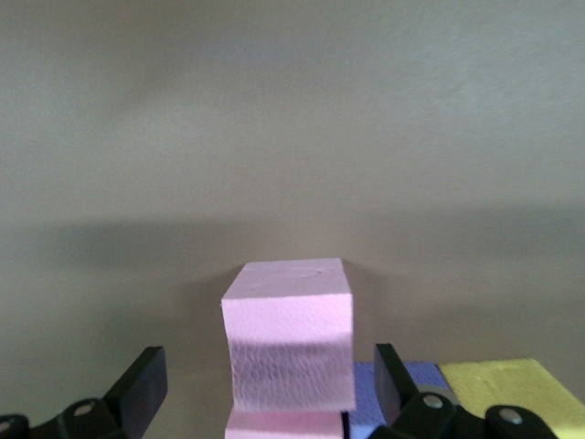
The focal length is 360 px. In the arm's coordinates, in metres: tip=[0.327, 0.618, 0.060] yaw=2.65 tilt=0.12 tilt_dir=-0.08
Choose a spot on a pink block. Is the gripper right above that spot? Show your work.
Pink block: pixel (288, 344)
Going straight down, the gripper lands at: (273, 343)
Gap right in the image ≈ 0.007 m
Gap up in the image ≈ -0.001 m
Image right, in the arm's axes = (cos(yaw), sin(yaw)) = (cos(2.65), sin(2.65)) = (-0.882, 0.472)
Image up, in the arm's axes = (-sin(yaw), cos(yaw)) = (-0.472, -0.882)
Move = gap right × image right + gap up × image up = 0.007 × (-0.882, 0.472) + (-0.001) × (-0.472, -0.882) = (-0.006, 0.004) m
New position = tip + move = (0.327, 0.618) + (-0.006, 0.004) = (0.321, 0.622) m
Length of the move = √((-0.006)² + 0.004²) = 0.007 m
Lined up (within 0.02 m)? 0.007 < 0.02, so yes
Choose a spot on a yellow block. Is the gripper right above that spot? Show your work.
Yellow block: pixel (511, 389)
Going straight down, the gripper lands at: (273, 343)
Gap right in the image ≈ 0.129 m
Gap up in the image ≈ -0.042 m
Image right, in the arm's axes = (cos(yaw), sin(yaw)) = (cos(2.65), sin(2.65)) = (-0.882, 0.472)
Image up, in the arm's axes = (-sin(yaw), cos(yaw)) = (-0.472, -0.882)
Move = gap right × image right + gap up × image up = 0.129 × (-0.882, 0.472) + (-0.042) × (-0.472, -0.882) = (-0.094, 0.098) m
New position = tip + move = (0.327, 0.618) + (-0.094, 0.098) = (0.233, 0.716) m
Length of the move = √((-0.094)² + 0.098²) = 0.136 m
Lined up (within 0.02 m)? 0.136 ≥ 0.02, so no
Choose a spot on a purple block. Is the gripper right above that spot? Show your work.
Purple block: pixel (360, 379)
Going straight down, the gripper lands at: (273, 343)
Gap right in the image ≈ 0.045 m
Gap up in the image ≈ -0.042 m
Image right, in the arm's axes = (cos(yaw), sin(yaw)) = (cos(2.65), sin(2.65)) = (-0.882, 0.472)
Image up, in the arm's axes = (-sin(yaw), cos(yaw)) = (-0.472, -0.882)
Move = gap right × image right + gap up × image up = 0.045 × (-0.882, 0.472) + (-0.042) × (-0.472, -0.882) = (-0.020, 0.058) m
New position = tip + move = (0.327, 0.618) + (-0.020, 0.058) = (0.307, 0.676) m
Length of the move = √((-0.020)² + 0.058²) = 0.061 m
Lined up (within 0.02 m)? 0.061 ≥ 0.02, so no
